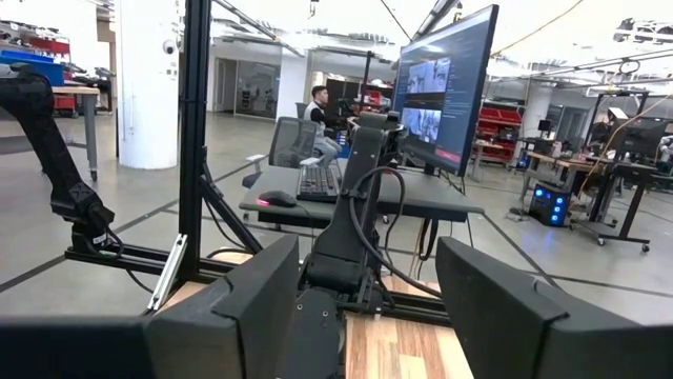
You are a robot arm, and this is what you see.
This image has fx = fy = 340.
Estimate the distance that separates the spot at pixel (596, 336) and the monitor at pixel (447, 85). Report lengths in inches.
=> 41.2 inches.
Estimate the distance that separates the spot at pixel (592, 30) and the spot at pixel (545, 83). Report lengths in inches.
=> 34.2 inches.
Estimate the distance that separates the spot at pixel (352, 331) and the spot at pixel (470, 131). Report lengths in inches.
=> 22.5 inches.
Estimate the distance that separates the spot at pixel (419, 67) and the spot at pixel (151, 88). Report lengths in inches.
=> 140.4 inches.
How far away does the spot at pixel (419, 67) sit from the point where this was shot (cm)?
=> 122.8 centimeters.
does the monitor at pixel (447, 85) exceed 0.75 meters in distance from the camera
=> Yep.
